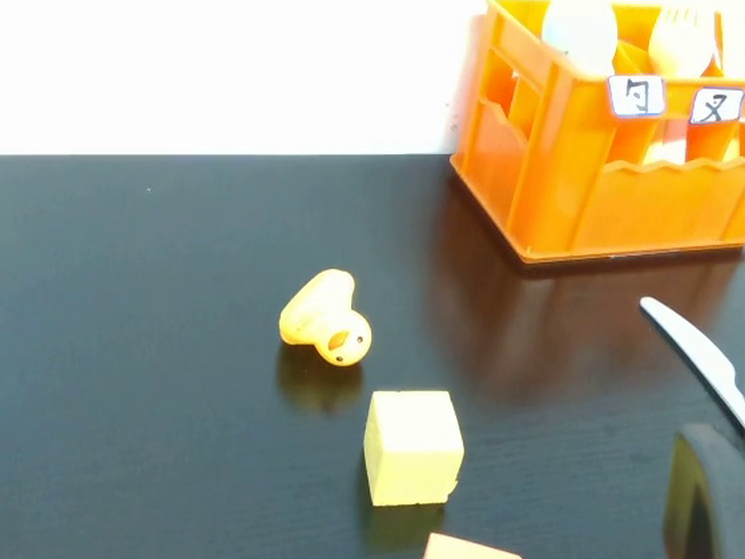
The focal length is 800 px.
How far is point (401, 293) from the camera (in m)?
0.498
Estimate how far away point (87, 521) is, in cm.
33.2
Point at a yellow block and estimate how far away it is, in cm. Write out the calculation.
Pixel: (413, 437)
Endpoints: (413, 391), (413, 503)
Size in the image = 503 - 391 = 112 px
Real size ≈ 5.0 cm
Distance from the camera = focal length * real size / size in the image = 800 * 5.0 / 112 = 35.7 cm
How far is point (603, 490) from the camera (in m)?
0.395
